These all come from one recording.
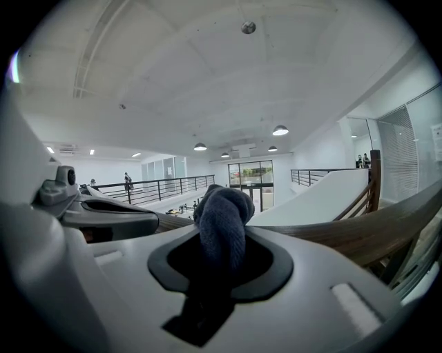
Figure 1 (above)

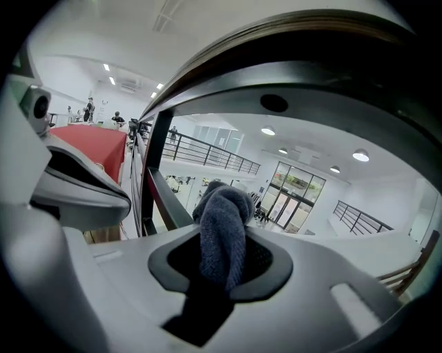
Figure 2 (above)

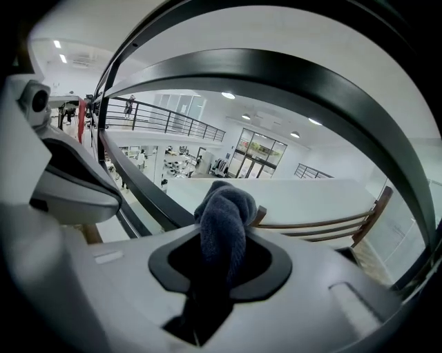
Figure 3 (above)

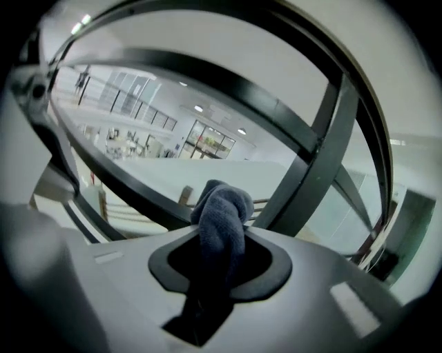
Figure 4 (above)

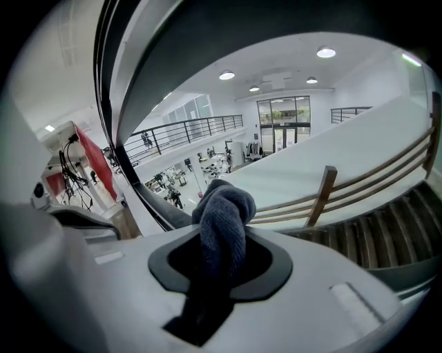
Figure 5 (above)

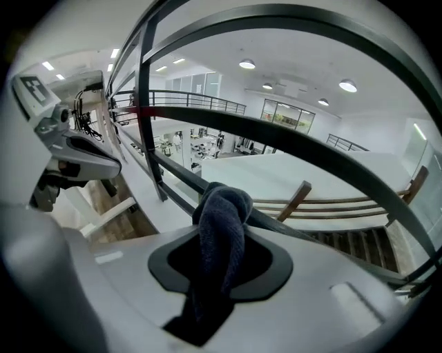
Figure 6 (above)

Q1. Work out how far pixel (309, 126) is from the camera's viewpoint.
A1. 523 cm

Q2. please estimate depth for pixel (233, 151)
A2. 870 cm

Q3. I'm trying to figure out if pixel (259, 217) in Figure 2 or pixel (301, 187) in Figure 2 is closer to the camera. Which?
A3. pixel (301, 187) in Figure 2

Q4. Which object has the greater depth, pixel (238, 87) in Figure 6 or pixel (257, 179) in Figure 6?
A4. pixel (238, 87) in Figure 6

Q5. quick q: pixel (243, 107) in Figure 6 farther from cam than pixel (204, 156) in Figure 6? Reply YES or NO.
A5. YES

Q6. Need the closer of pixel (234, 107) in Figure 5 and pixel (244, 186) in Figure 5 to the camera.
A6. pixel (244, 186) in Figure 5

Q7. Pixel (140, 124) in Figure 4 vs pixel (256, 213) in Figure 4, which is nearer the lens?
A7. pixel (256, 213) in Figure 4

